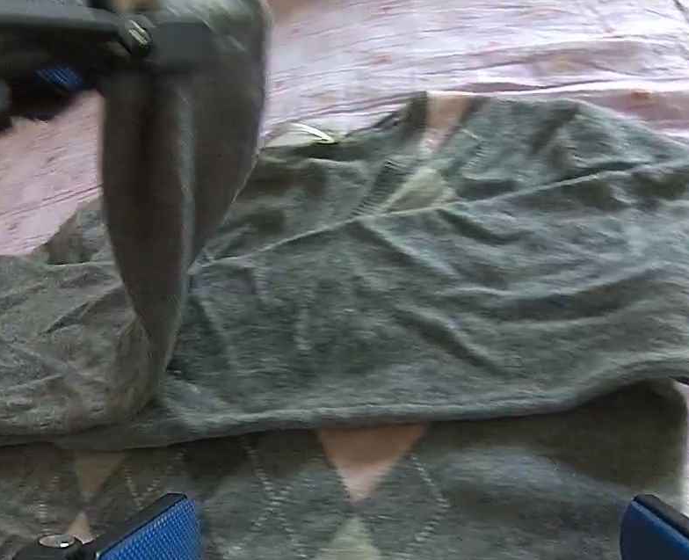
* **grey sweater (x, y):** x=424, y=267
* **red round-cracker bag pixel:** Not found
